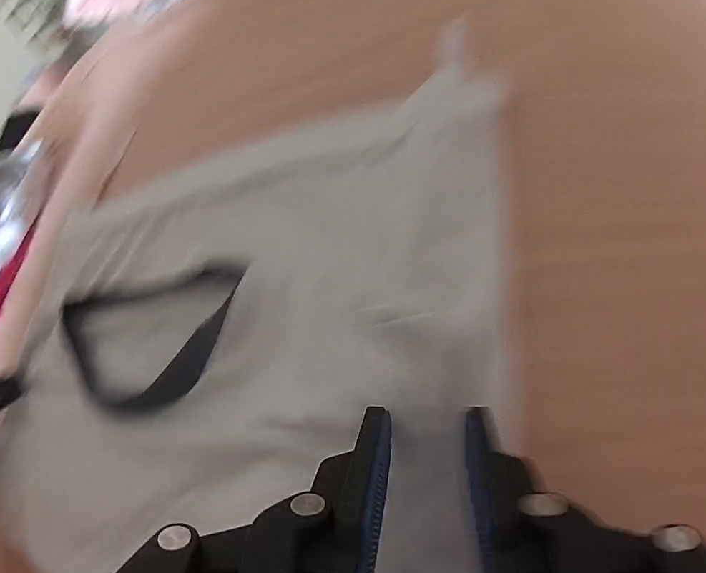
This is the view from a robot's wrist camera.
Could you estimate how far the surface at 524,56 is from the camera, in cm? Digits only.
19.2
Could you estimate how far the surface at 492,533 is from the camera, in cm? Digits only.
6.9
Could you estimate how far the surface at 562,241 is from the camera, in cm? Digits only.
14.6
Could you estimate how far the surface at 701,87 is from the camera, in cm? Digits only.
14.1
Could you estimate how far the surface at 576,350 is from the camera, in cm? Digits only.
12.9
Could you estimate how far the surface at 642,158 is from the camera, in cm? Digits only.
14.4
